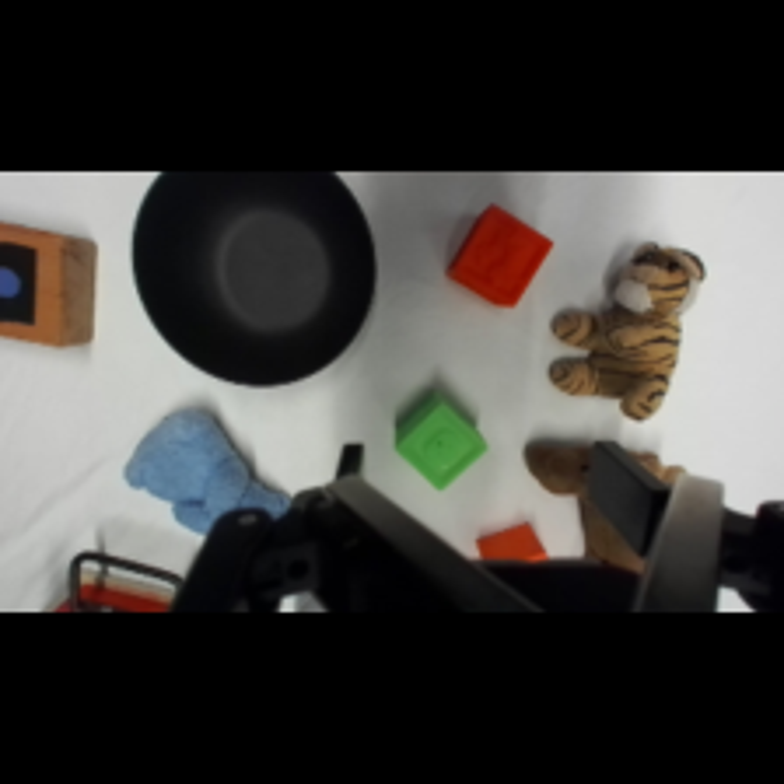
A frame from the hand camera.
Operator: Compute the position of the striped tiger plush relative to the camera in cm. Axis convention: x right, y down, z forward.
Robot: (17.2, -4.5, 32.0)
